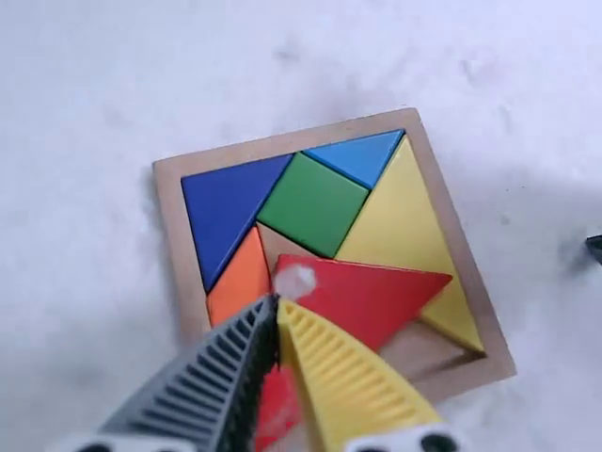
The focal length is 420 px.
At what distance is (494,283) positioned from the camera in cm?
18.9

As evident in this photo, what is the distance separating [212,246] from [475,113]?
146mm

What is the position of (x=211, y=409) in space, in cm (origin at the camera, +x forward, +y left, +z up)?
(8.4, 1.8, -3.6)

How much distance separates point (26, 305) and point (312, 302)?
11.3 cm

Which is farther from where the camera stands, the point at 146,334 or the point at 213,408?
the point at 146,334

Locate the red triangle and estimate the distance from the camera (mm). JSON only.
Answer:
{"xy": [367, 297], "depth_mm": 169}

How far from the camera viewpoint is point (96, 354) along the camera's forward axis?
16.5cm

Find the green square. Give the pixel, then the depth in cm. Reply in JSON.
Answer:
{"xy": [312, 201], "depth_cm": 18.0}

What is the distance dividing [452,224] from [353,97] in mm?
79

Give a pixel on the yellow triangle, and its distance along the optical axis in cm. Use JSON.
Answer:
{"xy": [404, 221], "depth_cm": 18.3}

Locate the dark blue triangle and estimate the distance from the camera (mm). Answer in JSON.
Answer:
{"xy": [230, 201], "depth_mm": 179}

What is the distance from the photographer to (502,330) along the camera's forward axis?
18.3 centimetres

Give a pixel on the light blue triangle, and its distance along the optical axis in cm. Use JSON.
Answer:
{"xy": [357, 155], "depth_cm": 18.9}

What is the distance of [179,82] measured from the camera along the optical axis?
0.203m

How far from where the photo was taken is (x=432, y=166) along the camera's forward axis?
0.193m

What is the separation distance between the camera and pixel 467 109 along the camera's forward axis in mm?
214

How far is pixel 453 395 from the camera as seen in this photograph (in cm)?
16.5

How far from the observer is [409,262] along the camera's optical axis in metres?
0.178

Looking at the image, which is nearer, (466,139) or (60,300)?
(60,300)

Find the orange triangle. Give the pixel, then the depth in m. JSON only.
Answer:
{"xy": [240, 283], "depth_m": 0.169}

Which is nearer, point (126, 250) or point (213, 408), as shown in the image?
point (213, 408)

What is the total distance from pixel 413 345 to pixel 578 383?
75 millimetres

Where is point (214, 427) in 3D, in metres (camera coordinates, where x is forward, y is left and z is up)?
(0.079, 0.016, -0.037)
